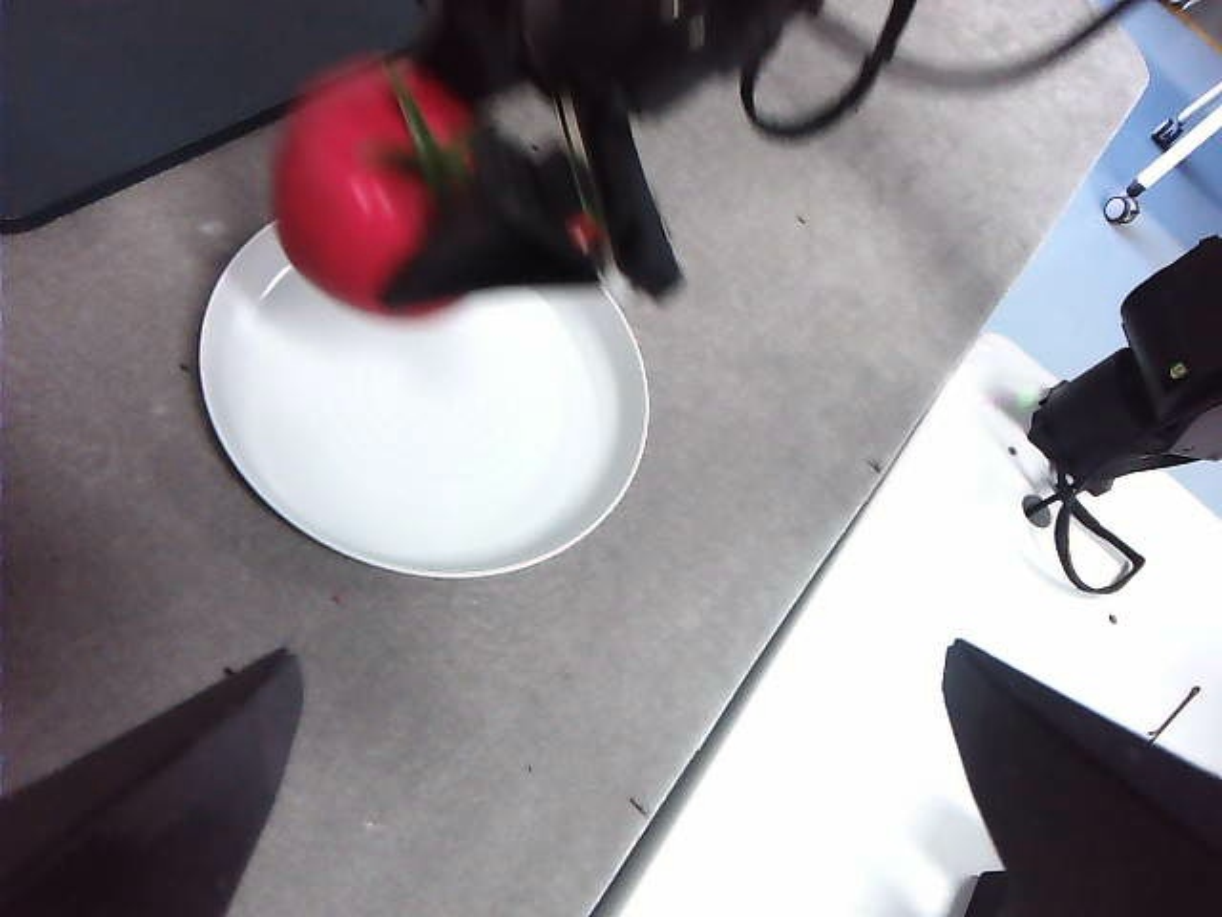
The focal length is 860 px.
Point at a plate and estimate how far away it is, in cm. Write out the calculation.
Pixel: (424, 428)
Edge pixels: (199, 373), (642, 454)
Size in the image = √((642 − 199)² + (454 − 373)²) = 450 px
True size ≈ 18.2 cm
Depth = focal length × true size / size in the image = 860 × 18.2 / 450 = 34.8 cm
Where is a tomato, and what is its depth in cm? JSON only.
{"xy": [354, 182], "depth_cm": 25.9}
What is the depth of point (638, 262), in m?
0.282
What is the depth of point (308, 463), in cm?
34.2
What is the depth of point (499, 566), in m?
0.348
